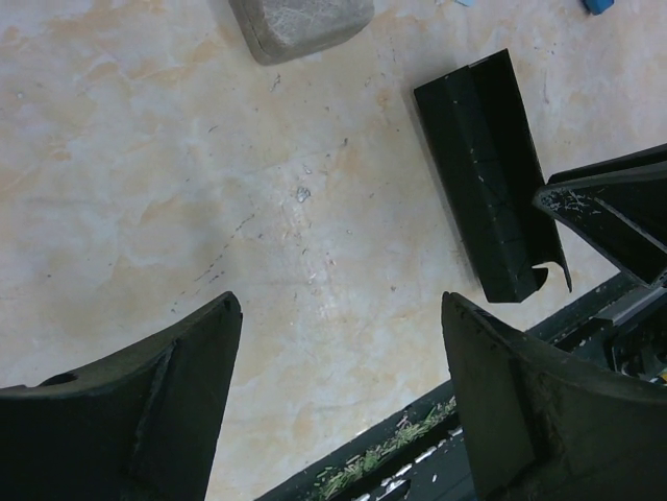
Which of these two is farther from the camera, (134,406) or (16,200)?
(16,200)

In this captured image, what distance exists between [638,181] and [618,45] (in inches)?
10.19

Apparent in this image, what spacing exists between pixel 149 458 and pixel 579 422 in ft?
0.257

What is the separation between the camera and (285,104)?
0.770ft

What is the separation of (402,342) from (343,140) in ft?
0.469

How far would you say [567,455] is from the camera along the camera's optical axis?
0.066 meters

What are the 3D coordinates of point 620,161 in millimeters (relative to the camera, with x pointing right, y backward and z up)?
(156, -222, 50)

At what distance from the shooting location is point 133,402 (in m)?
0.074

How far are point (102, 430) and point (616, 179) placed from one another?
241 mm

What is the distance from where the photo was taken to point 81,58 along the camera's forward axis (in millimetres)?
189

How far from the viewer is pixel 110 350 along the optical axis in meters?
0.202

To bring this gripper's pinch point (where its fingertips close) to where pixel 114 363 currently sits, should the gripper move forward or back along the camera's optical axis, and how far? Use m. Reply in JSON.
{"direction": "back", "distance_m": 0.064}

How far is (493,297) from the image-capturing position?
29.7cm

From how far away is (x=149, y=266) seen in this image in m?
0.208

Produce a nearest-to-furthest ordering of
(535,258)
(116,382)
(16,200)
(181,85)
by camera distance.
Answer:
(116,382) < (16,200) < (181,85) < (535,258)

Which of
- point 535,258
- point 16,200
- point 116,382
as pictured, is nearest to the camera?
point 116,382

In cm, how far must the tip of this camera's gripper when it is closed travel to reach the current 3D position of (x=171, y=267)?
11.0

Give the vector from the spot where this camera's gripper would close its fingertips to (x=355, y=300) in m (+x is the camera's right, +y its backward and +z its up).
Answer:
(0.010, -0.116, -0.013)

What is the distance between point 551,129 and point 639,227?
161 mm

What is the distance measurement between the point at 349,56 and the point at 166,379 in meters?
0.225

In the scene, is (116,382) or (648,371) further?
(648,371)

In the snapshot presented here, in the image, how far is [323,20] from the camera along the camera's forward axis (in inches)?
8.12

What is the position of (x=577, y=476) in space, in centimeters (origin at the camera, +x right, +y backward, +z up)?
(3.9, -6.6, -3.7)

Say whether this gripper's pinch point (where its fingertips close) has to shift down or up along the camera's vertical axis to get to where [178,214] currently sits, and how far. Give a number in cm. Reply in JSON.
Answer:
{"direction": "up", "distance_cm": 3.8}

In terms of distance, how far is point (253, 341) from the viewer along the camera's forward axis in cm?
23.6

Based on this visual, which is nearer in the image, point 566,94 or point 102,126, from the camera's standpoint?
point 102,126

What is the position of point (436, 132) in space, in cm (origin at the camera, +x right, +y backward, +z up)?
(6.4, -26.8, 7.8)
